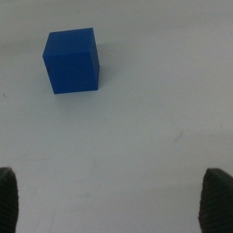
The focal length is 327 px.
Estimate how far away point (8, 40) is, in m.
0.50
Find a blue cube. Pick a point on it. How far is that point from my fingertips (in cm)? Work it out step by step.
Where the fingertips would meet: pixel (107, 192), depth ~ 11.9 cm
Blue cube: pixel (71, 61), depth ~ 33.7 cm
Forward = object depth - fingertip depth = 33.7 - 11.9 = 21.8 cm
Right of the fingertips ~ -2.4 cm
Down from the fingertips ~ -7.6 cm
Total distance = sqrt(forward**2 + right**2 + down**2) = sqrt(21.8**2 + (-2.4)**2 + (-7.6)**2) = 23.2 cm
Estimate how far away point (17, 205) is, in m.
0.12
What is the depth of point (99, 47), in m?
0.43
